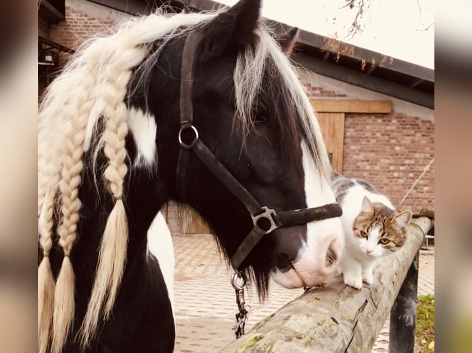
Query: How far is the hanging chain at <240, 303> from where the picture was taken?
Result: 135 centimetres.
